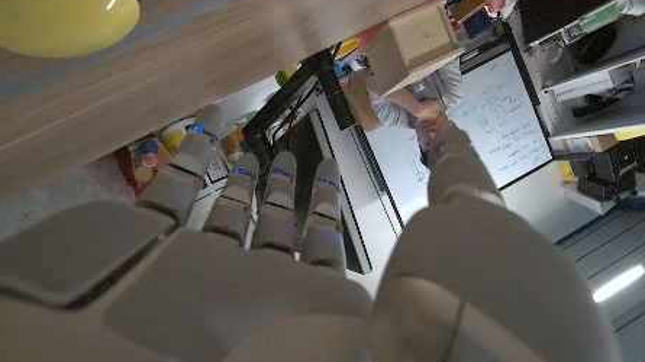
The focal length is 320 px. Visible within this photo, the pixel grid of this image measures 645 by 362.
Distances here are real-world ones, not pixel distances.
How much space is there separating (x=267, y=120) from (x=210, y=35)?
14.49 inches

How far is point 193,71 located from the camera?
0.38 m

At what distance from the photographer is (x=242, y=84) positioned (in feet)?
1.66

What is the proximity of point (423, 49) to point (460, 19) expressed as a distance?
0.31 metres

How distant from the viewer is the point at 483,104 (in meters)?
2.03

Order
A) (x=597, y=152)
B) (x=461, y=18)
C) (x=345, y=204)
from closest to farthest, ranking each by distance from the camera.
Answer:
(x=345, y=204) → (x=461, y=18) → (x=597, y=152)

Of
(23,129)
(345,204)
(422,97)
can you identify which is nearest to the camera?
(23,129)

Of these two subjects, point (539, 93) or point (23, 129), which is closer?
point (23, 129)

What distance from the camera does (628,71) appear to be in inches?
66.69

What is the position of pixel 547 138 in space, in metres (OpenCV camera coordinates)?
(1.513, -0.267, 2.084)

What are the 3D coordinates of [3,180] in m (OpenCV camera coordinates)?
(-0.400, -0.001, 0.425)

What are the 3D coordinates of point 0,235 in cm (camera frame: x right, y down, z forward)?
(-44.7, 7.0, 47.2)

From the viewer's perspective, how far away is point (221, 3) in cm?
28.4

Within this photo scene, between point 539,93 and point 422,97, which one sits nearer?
point 422,97

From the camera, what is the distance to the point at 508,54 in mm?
2007

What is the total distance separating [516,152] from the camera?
2.07 meters

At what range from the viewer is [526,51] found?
2.04m

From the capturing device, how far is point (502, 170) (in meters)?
2.07

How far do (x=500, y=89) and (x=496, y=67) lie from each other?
132 mm

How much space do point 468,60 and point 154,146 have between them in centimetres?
193.0

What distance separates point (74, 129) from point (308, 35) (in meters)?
0.30

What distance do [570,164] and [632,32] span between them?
32.79 inches

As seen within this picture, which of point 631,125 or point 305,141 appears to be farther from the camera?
point 631,125
